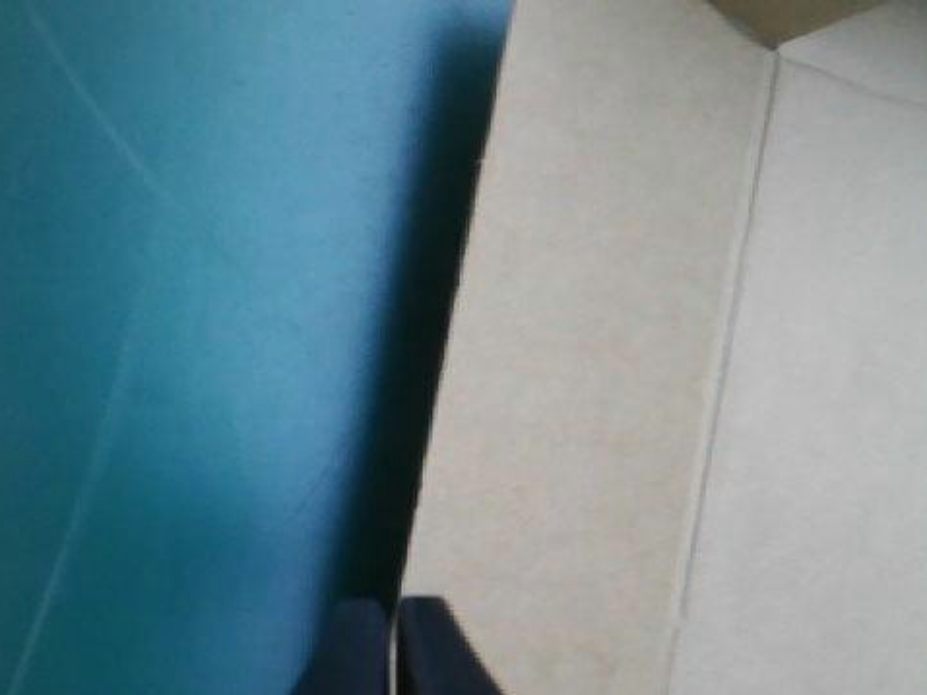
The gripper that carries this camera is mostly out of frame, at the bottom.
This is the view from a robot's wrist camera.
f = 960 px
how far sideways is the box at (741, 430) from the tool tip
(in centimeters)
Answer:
10.0 centimeters to the right
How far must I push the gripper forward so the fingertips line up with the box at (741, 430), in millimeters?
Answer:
150 millimeters
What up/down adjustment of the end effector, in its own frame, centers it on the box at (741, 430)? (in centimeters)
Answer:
2.7 centimeters down
